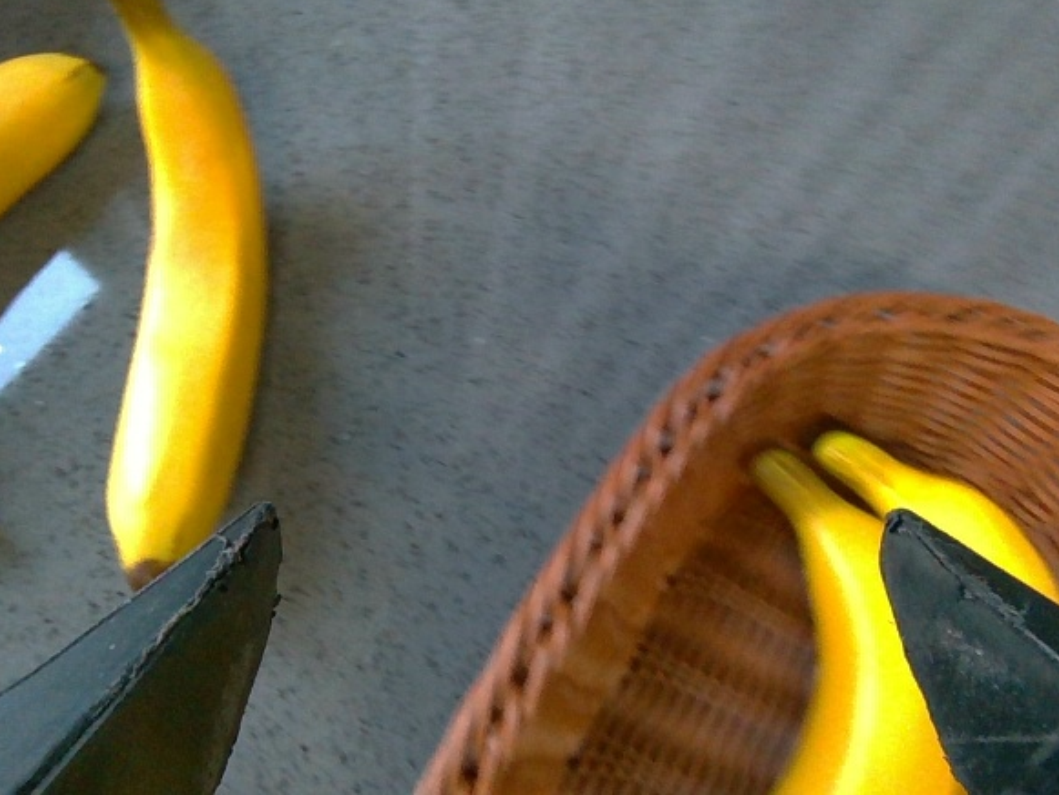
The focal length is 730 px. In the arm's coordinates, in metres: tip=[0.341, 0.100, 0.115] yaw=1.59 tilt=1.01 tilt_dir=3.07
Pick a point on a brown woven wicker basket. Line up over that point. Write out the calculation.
Brown woven wicker basket: pixel (649, 668)
Where the gripper would land: (466, 654)
Offset right in the image ~ 0.059 m
Offset up in the image ~ -0.003 m
Image right, in the arm's axes = (cos(yaw), sin(yaw)) = (cos(1.59), sin(1.59)) = (-0.019, 1.000)
Image up, in the arm's axes = (-sin(yaw), cos(yaw)) = (-1.000, -0.019)
Move = offset right * image right + offset up * image up = 0.059 * (-0.019, 1.000) + (-0.003) * (-1.000, -0.019) = (0.002, 0.059) m
New position = tip + move = (0.341, 0.100) + (0.002, 0.059) = (0.343, 0.159) m
Length of the move = sqrt(0.002**2 + 0.059**2) = 0.059 m
Lined up already (within 0.02 m)? 0.059 >= 0.02, so no
